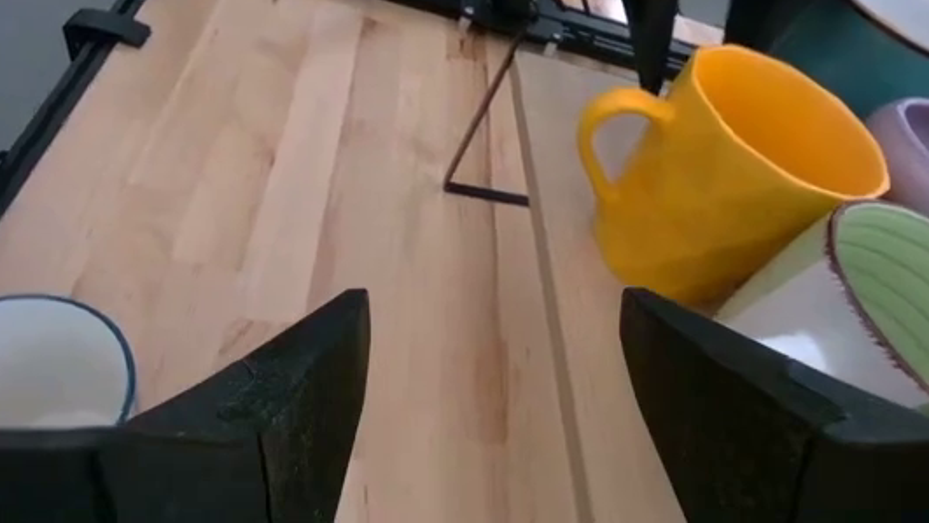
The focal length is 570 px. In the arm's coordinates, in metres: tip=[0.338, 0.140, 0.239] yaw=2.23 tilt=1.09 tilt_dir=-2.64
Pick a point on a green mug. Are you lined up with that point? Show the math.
Green mug: at (875, 41)
Spot straight below the gripper: below the picture
Error right in the picture ≈ 0.206 m
Error up in the picture ≈ 0.188 m
Picture right, in the arm's axes = (cos(yaw), sin(yaw)) = (cos(2.23), sin(2.23)) = (-0.612, 0.790)
Picture up, in the arm's axes = (-sin(yaw), cos(yaw)) = (-0.790, -0.612)
Move = error right × picture right + error up × picture up = 0.206 × (-0.612, 0.790) + 0.188 × (-0.790, -0.612) = (-0.275, 0.048) m
Goal = tip + move = (0.338, 0.140) + (-0.275, 0.048) = (0.063, 0.188) m
Distance to move = √((-0.275)² + 0.048²) = 0.279 m
Lined up (within 0.02 m)? 0.279 ≥ 0.02, so no
